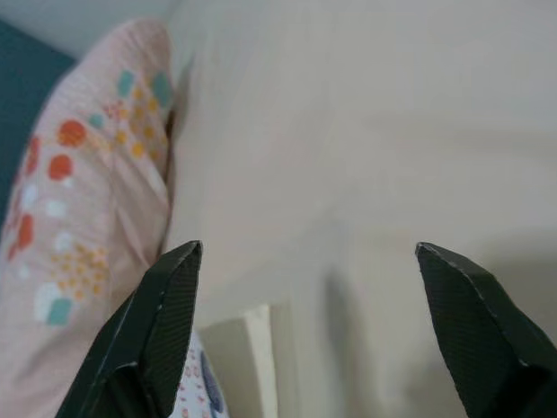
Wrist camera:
Check whether the pillow at pixel (75, 200) lies at a greater depth than the book at pixel (253, 349). -> yes
Check whether point (110, 226) lies at a greater depth than point (340, 59). -> yes
Check whether point (95, 386) lies at a greater depth than point (32, 49). -> no
Check whether point (408, 410) lies at a greater depth than point (442, 252). -> yes
Find the distance between point (155, 173) and the camera. -> about 0.429 m
